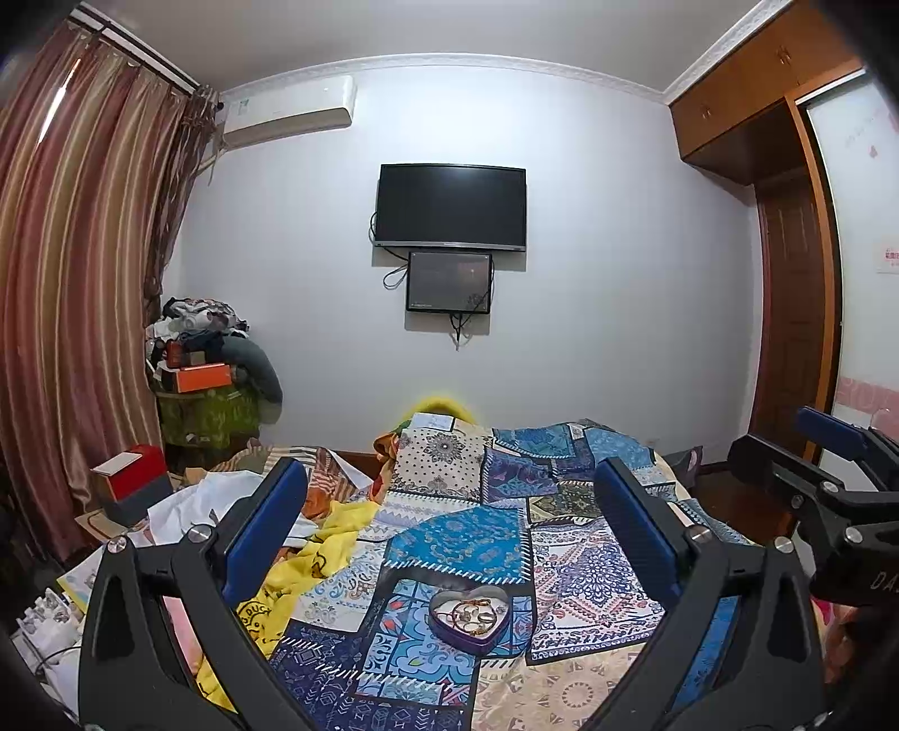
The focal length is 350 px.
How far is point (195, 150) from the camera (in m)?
1.432
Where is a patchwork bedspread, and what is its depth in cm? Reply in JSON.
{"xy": [455, 540], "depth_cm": 51.5}
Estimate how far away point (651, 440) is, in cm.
177.9
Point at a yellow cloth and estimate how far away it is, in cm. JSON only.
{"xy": [315, 557], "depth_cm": 51.9}
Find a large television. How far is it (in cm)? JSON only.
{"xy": [451, 207], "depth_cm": 155.7}
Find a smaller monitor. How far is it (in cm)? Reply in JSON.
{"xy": [450, 283], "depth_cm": 159.8}
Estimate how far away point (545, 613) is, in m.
0.337
